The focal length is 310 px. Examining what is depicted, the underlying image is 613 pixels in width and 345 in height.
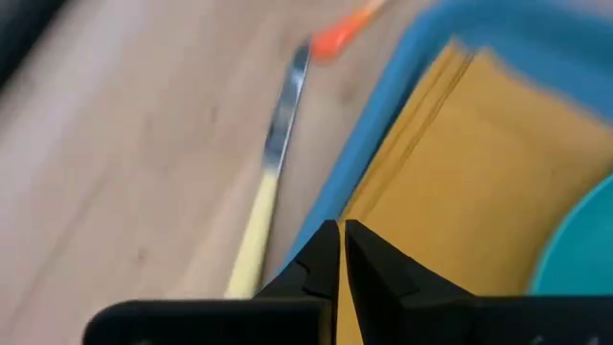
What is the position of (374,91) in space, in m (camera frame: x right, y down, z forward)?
(0.042, -0.054, 0.198)

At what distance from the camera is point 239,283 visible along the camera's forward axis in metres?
0.19

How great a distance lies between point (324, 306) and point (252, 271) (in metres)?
0.17

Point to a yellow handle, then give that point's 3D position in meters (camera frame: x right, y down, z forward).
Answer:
[256,216], at (-0.034, 0.026, 0.200)

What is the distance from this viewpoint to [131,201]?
21.9 cm

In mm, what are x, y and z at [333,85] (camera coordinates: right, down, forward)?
(18, -65, 225)

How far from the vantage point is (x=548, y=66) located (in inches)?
8.37

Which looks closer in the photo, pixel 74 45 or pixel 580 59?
pixel 580 59

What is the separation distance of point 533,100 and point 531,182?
0.05 meters

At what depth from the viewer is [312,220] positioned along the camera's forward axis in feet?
0.60

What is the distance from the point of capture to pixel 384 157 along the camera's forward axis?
19.5cm

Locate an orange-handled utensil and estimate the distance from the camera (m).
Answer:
(337,34), 0.233 m

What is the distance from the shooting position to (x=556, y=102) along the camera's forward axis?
19.3 cm

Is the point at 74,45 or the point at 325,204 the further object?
the point at 74,45

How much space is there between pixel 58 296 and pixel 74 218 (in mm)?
53

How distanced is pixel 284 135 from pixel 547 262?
16.7 cm

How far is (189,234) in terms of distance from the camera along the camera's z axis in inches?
8.31

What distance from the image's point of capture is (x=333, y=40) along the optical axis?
232mm

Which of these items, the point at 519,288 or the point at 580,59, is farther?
the point at 580,59
